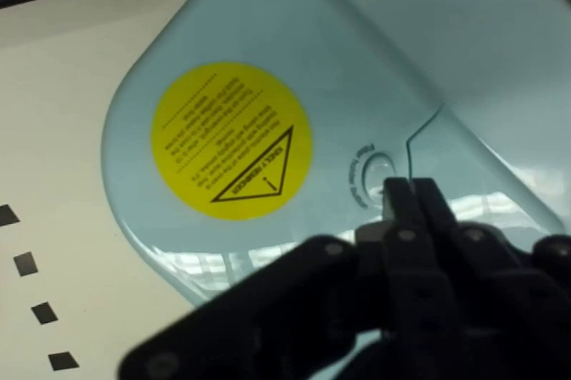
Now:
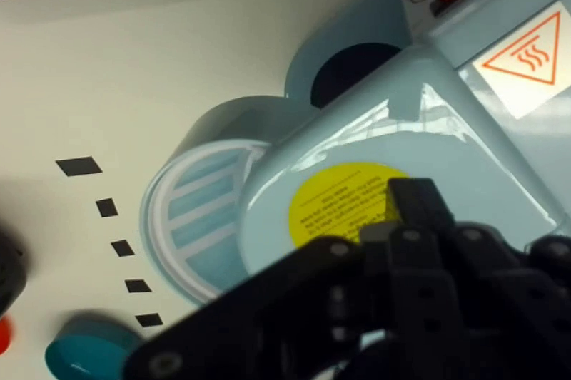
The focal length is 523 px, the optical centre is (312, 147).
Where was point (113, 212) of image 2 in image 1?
[33, 268]
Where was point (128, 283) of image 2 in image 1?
[52, 358]
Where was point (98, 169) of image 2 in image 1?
[15, 218]
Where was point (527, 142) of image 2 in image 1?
[382, 23]
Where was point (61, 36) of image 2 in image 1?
out of view
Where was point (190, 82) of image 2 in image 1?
[107, 109]
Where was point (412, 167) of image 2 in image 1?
[268, 62]
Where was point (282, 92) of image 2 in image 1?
hidden
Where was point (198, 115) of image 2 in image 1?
hidden
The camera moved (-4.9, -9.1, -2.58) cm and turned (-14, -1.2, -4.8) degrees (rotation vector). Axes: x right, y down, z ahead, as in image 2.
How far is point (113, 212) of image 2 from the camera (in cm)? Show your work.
Same point in image 1: (33, 268)
Lens distortion: small
With the camera's turn undone = (33, 268) rotated by (14, 1.2, 4.8) degrees = (49, 115)
Shift in y = 115 - 212 = -97 px
Pixels from centre = 115 - 147 = -32 px
Depth = (focal length * move down - pixels from centre * move ahead) / shift = (523 * (-9.1) - (-32) * (-2.58)) / (-97) = (-4759.3 - 82.56) / (-97) = -4841.86 / (-97) = 49.9 cm
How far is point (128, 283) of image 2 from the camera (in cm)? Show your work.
Same point in image 1: (52, 358)
Lens distortion: small
With the camera's turn undone = (52, 358) rotated by (14, 1.2, 4.8) degrees = (70, 199)
Shift in y = 199 - 283 = -84 px
Pixels from centre = 199 - 147 = 52 px
Depth = (focal length * move down - pixels from centre * move ahead) / shift = (523 * (-9.1) - 52 * (-2.58)) / (-84) = (-4759.3 - (-134.16)) / (-84) = -4625.14 / (-84) = 55.1 cm
